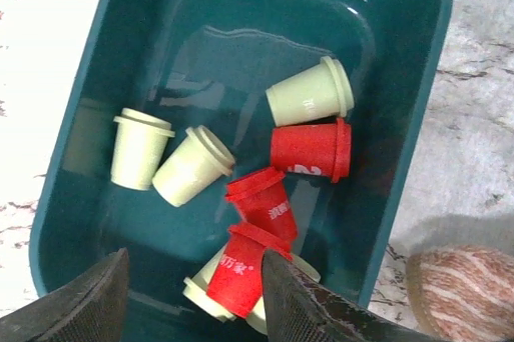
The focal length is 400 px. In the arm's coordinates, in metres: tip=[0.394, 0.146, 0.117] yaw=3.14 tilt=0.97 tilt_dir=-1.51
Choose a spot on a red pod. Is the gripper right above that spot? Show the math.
Red pod: at (317, 150)
Spot straight below the gripper: (206, 257)
Gap right in the image ≈ 0.064 m
Gap up in the image ≈ 0.058 m
Image right, in the arm's axes = (cos(yaw), sin(yaw)) = (cos(3.14), sin(3.14)) = (-1.000, 0.002)
Image up, in the arm's axes = (-sin(yaw), cos(yaw)) = (-0.002, -1.000)
Move = gap right * image right + gap up * image up = 0.064 * (-1.000, 0.002) + 0.058 * (-0.002, -1.000) = (-0.064, -0.058) m
New position = tip + move = (0.394, 0.146) + (-0.064, -0.058) = (0.330, 0.088) m
Length of the move = sqrt((-0.064)^2 + (-0.058)^2) = 0.086 m
Lined up (within 0.02 m)? 0.086 >= 0.02, so no
